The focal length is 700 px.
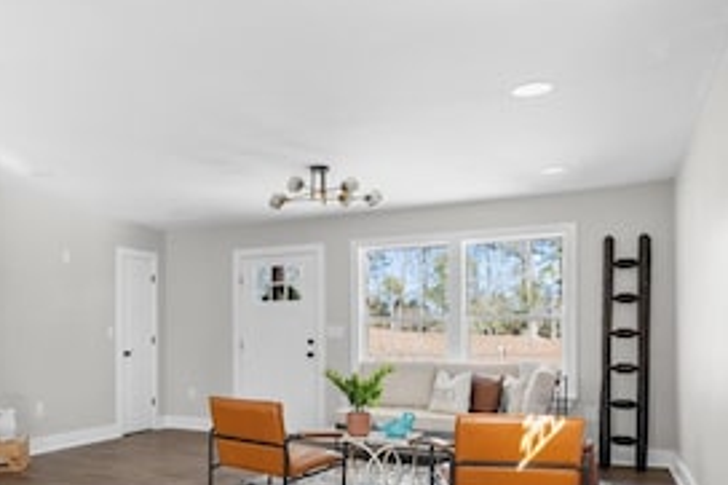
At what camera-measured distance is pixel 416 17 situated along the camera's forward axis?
3.30 m

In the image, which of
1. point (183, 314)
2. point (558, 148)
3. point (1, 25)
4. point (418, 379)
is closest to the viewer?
point (1, 25)

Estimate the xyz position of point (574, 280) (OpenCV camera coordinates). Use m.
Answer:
(1.82, 0.41, 7.31)

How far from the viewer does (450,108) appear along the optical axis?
4578 millimetres

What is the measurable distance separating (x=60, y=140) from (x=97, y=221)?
2892 millimetres

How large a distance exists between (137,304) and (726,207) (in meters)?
6.02

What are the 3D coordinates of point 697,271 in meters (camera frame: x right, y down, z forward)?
(1.98, 0.24, 5.16)

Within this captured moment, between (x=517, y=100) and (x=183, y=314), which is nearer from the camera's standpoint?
(x=517, y=100)

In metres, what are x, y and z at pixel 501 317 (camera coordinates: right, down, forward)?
(1.24, 0.78, 7.46)

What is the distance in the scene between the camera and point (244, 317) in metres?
8.22

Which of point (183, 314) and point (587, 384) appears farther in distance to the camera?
point (183, 314)

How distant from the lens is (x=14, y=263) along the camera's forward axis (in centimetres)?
613

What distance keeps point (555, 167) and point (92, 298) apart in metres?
4.56

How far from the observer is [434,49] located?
3671 mm

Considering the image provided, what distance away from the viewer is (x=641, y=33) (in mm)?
3732

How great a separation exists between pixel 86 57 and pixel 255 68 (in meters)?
0.84

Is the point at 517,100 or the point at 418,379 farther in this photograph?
the point at 418,379

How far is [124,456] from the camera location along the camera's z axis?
6.21m

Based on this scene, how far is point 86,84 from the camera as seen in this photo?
370cm

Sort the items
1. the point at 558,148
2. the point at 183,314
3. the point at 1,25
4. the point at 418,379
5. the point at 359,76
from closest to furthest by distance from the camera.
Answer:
the point at 1,25 < the point at 359,76 < the point at 558,148 < the point at 418,379 < the point at 183,314

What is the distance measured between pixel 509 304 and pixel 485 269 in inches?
16.5

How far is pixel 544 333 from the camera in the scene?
24.2 ft

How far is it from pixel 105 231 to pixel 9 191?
58.8 inches
